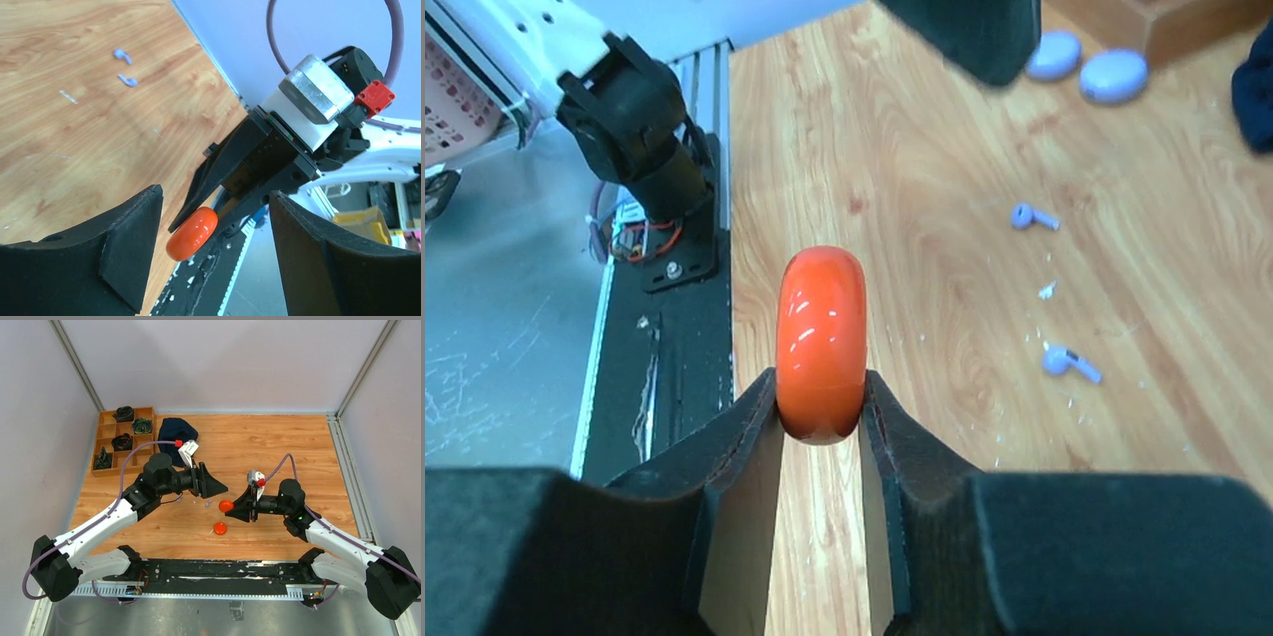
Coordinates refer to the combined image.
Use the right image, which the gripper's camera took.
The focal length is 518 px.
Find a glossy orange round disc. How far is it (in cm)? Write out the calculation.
Location: (821, 342)
Edges: (821, 246), (821, 444)
Span in the image = 444 - 246 = 198 px
True span ~ 4.6 cm
Distance from the camera = focal length * true span / span in the image = 518 * 4.6 / 198 = 12.0 cm
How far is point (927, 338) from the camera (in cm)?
34.5
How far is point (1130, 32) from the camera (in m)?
0.408
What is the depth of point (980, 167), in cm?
41.6
